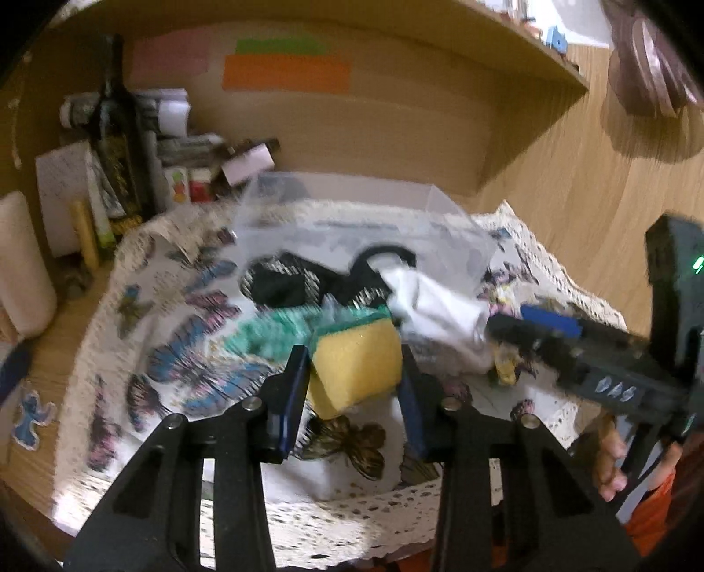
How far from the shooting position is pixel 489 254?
0.26 meters

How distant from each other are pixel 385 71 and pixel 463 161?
0.798ft

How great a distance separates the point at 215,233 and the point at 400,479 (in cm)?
31.7

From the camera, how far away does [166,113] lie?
217 mm

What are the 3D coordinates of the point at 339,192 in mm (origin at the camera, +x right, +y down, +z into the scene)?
(-16, -129, 362)

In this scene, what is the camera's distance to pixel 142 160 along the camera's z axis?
0.22 meters

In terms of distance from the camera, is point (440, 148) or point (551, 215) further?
point (440, 148)

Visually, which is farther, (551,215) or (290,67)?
(551,215)

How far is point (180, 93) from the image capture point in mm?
207

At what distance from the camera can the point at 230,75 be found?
11.61 inches

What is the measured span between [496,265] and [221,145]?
16.52 inches

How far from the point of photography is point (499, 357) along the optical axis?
164mm

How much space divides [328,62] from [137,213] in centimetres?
35.4

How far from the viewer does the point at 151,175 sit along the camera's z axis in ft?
0.81

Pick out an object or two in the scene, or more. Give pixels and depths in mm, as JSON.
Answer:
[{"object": "butterfly cloth", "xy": [184, 352], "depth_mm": 176}]

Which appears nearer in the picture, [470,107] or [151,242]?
[151,242]

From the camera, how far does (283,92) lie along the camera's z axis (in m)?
0.34

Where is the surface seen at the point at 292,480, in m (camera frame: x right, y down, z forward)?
(-0.033, 0.111, 0.121)
